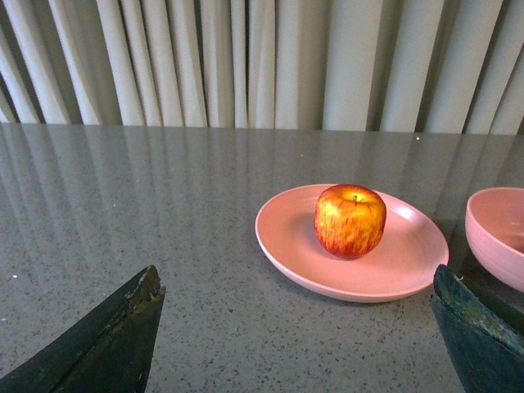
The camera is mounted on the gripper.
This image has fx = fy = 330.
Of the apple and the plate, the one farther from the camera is the plate.
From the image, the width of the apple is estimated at 6.6 cm.
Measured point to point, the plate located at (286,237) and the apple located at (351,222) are 8.5 cm apart.
